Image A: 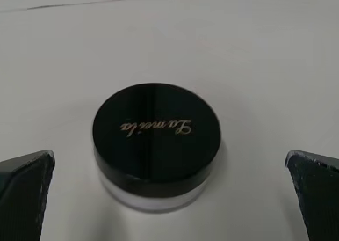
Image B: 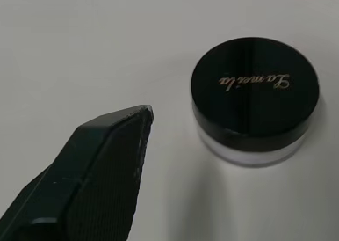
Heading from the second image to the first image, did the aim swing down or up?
up
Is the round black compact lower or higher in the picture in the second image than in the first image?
higher
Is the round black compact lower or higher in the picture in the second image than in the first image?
higher
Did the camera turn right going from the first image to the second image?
no
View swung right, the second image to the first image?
yes
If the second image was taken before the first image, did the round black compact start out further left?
no
